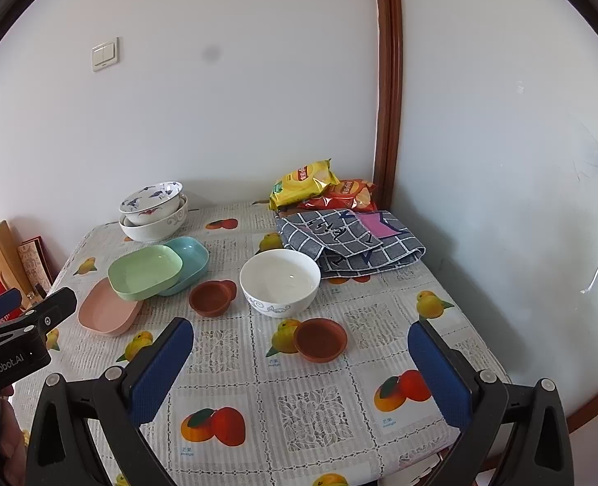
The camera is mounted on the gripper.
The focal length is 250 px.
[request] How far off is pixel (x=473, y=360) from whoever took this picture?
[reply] 0.288 metres
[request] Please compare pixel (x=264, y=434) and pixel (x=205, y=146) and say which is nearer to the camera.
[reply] Pixel (x=264, y=434)
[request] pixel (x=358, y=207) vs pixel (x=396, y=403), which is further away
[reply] Pixel (x=358, y=207)
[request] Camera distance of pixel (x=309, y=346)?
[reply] 0.317 metres
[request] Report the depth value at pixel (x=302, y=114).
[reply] 0.652 metres
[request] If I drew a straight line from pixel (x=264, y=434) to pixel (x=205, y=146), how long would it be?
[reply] 0.676 metres
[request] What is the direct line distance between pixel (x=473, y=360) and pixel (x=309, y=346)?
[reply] 0.258 metres
